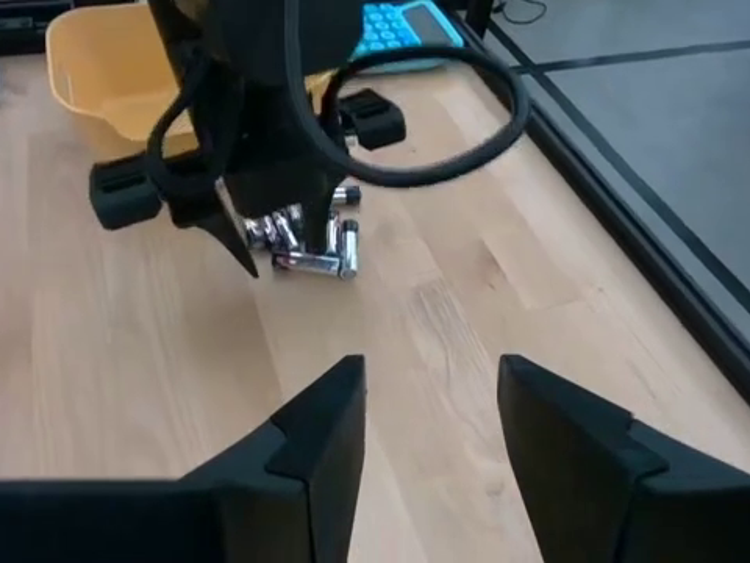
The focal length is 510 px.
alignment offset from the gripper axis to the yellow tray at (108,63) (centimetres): 23.8 to the left, 8.1 up
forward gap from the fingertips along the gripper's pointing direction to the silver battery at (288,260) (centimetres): 24.5
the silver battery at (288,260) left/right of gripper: left
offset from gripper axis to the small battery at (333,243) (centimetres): 4.9 to the left, 4.5 down
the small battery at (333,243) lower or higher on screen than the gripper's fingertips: higher
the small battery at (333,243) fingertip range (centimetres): 26.8
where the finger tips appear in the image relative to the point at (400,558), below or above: above
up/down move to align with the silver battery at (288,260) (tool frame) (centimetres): 5.4 down
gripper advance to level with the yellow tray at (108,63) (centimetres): 35.1
